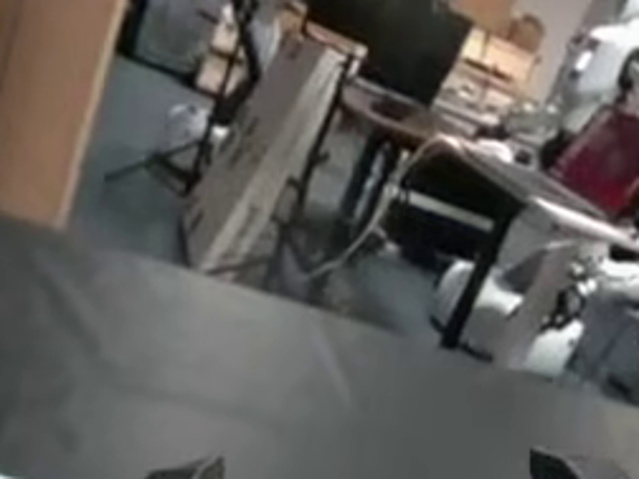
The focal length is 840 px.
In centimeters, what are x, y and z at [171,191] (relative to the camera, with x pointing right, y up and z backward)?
(-63.7, 20.4, -363.5)

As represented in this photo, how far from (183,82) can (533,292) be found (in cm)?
447.2

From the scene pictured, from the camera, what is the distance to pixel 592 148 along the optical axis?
80.48 inches

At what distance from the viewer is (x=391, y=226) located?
13.748 ft

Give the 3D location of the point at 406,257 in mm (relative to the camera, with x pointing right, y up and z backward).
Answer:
(429, -89, -4048)

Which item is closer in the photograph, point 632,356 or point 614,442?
point 614,442

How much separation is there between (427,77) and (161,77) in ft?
9.270

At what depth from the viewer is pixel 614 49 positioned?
115.00 inches

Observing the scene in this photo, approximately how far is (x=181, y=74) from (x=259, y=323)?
5.582 m

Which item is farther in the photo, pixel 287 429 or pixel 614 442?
pixel 614 442

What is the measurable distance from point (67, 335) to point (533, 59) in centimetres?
703.8

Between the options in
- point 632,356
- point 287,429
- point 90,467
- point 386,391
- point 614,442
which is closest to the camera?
point 90,467

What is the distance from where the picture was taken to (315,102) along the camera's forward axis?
2503mm

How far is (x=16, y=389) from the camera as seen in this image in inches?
16.51

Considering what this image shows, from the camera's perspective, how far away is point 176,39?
591.3 centimetres

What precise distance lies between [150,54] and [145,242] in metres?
3.330

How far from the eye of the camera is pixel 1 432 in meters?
0.383

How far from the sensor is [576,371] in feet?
11.255

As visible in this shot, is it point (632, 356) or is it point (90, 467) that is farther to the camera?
point (632, 356)

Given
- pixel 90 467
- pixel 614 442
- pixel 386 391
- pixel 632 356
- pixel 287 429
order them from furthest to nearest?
1. pixel 632 356
2. pixel 614 442
3. pixel 386 391
4. pixel 287 429
5. pixel 90 467

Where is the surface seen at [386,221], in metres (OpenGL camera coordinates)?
(0.344, 0.086, -4.231)

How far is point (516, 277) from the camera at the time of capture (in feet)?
10.872

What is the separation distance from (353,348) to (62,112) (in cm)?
110.3
